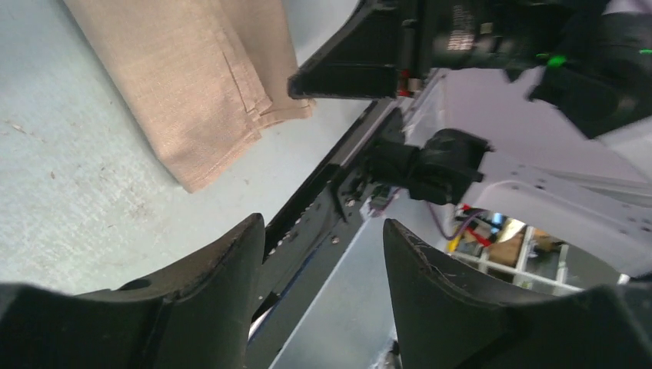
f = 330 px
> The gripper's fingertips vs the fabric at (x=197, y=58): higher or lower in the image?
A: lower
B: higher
A
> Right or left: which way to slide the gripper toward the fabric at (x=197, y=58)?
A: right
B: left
B
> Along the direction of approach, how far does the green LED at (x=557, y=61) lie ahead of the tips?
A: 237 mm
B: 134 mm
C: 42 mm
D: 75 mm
B
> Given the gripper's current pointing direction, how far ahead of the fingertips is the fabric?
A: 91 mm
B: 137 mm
B
